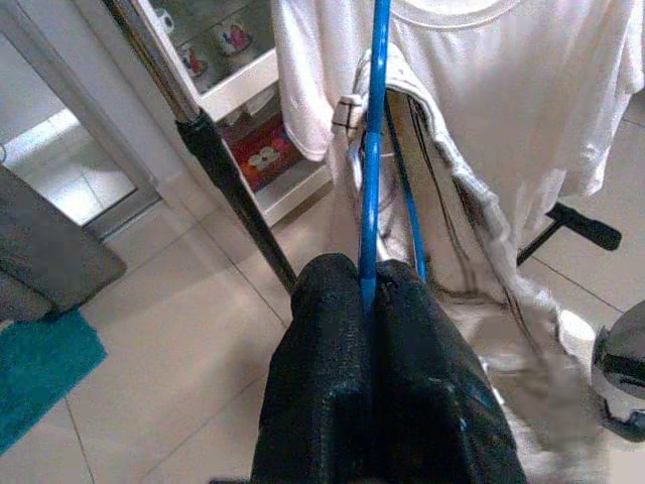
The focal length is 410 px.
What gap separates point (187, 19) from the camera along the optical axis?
33.02 inches

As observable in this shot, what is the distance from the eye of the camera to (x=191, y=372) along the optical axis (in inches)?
38.30

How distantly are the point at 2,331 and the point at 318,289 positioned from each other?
1396 mm

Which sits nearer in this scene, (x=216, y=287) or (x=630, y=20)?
(x=630, y=20)

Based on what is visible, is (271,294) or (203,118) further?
(271,294)

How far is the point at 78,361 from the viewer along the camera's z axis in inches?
40.71

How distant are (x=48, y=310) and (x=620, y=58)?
48.66 inches

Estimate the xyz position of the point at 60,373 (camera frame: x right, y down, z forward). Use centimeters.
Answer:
(-66.6, 32.9, 102.4)

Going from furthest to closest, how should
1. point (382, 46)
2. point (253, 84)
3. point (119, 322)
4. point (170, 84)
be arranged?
point (119, 322), point (253, 84), point (170, 84), point (382, 46)

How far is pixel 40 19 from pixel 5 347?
2.718 feet

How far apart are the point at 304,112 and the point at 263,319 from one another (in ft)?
2.007

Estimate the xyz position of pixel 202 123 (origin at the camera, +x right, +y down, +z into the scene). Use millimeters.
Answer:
(-101, -98, 335)

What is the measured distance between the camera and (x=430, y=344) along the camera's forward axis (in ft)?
0.211

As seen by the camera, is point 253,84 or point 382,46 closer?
point 382,46

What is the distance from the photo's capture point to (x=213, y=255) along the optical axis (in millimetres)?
1142

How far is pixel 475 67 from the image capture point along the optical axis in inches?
18.67

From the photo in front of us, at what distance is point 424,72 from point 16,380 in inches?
46.89

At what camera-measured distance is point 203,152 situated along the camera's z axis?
349mm

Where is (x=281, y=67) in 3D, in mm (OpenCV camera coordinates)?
(-53, -213, 494)

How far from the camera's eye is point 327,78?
0.509 m

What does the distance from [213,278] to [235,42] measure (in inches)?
23.18

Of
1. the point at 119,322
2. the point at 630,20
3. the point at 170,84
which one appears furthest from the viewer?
the point at 119,322

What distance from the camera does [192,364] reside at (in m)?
0.983
